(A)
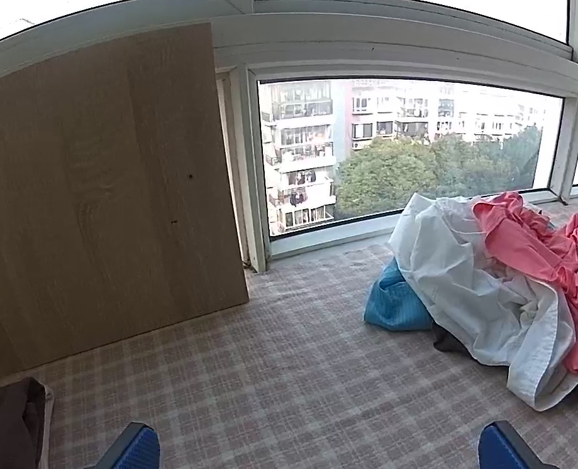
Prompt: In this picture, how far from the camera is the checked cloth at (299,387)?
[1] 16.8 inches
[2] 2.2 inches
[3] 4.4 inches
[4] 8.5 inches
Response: [1]

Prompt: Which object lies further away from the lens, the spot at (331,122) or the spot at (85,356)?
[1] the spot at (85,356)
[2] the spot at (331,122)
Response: [2]

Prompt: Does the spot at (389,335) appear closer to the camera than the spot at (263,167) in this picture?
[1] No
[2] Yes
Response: [2]

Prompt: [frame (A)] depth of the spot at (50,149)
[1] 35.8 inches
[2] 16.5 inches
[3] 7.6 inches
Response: [2]

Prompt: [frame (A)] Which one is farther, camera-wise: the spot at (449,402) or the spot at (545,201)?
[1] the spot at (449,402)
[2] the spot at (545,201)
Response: [2]

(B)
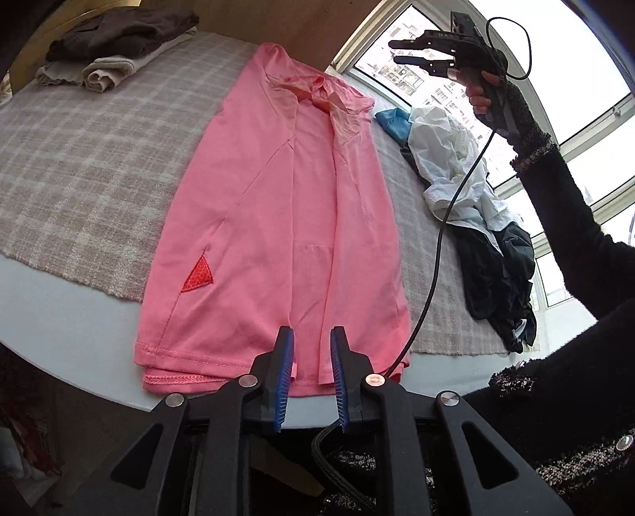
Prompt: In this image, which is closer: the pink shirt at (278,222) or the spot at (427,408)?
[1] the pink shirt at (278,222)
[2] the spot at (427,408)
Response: [2]

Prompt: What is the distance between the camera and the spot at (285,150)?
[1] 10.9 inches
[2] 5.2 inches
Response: [1]

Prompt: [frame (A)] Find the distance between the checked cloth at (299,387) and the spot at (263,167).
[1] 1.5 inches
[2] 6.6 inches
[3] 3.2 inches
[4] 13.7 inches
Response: [4]

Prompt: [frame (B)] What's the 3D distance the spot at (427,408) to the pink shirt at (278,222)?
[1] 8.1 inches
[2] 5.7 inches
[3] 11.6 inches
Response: [1]

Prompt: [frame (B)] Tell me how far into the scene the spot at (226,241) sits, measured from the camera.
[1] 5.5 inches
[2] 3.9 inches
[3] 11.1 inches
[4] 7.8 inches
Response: [4]

